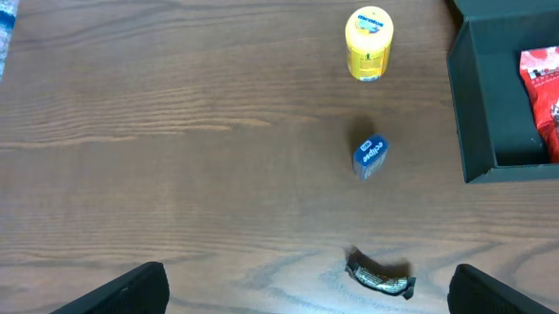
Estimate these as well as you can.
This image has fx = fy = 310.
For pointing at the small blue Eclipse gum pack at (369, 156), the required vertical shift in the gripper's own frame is down.
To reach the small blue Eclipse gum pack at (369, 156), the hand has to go right.
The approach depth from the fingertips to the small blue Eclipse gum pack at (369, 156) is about 24.0 cm.
